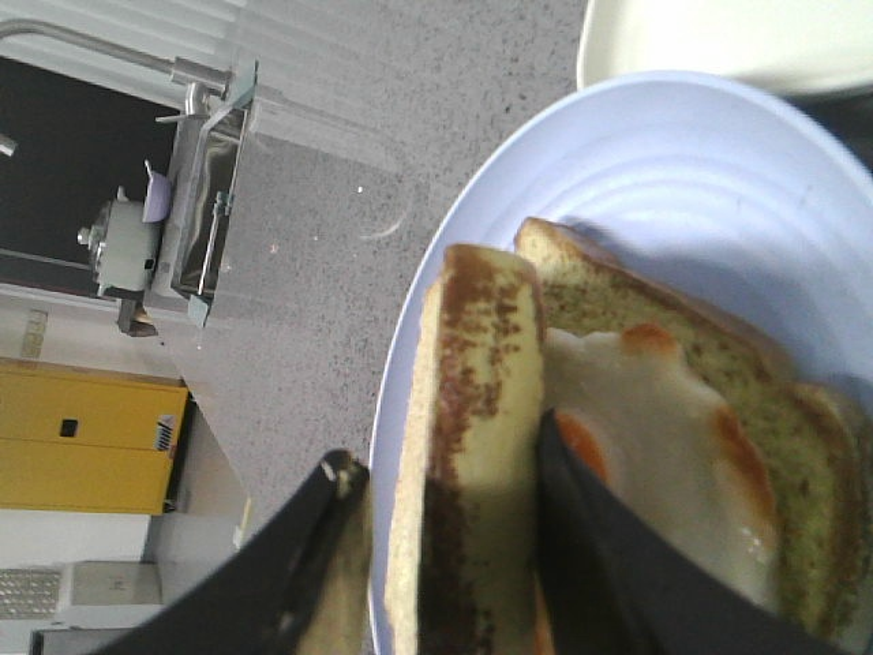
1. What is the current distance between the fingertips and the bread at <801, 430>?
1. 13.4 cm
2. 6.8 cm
2. 6.8 cm
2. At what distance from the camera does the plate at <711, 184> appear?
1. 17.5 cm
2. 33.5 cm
1. 17.5 cm
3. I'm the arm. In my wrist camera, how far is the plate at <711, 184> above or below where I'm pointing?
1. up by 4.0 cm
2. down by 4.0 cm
1. up by 4.0 cm
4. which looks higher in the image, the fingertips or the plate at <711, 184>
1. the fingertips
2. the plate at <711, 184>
2. the plate at <711, 184>
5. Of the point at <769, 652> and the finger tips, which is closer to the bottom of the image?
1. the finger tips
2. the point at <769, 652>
2. the point at <769, 652>
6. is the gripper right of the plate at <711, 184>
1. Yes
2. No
2. No
